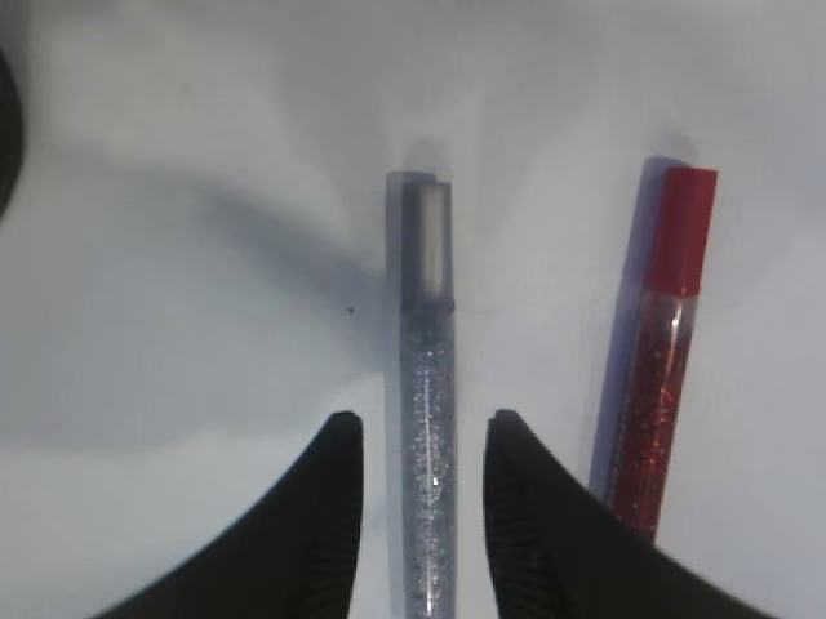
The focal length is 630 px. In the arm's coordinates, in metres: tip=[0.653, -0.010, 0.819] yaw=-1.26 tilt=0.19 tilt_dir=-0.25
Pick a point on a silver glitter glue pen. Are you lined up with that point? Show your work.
Silver glitter glue pen: pixel (426, 424)
Where the gripper would land: (405, 379)
Offset right in the image ≈ 0.006 m
Offset up in the image ≈ -0.012 m
Image right, in the arm's axes = (cos(yaw), sin(yaw)) = (cos(-1.26), sin(-1.26)) = (0.306, -0.952)
Image up, in the arm's axes = (-sin(yaw), cos(yaw)) = (0.952, 0.306)
Move = offset right × image right + offset up × image up = 0.006 × (0.306, -0.952) + (-0.012) × (0.952, 0.306) = (-0.010, -0.009) m
Target = tip + move = (0.653, -0.010) + (-0.010, -0.009) = (0.643, -0.019) m
Length of the move = √((-0.010)² + (-0.009)²) = 0.013 m
Lined up (within 0.02 m)? 0.013 < 0.02, so yes
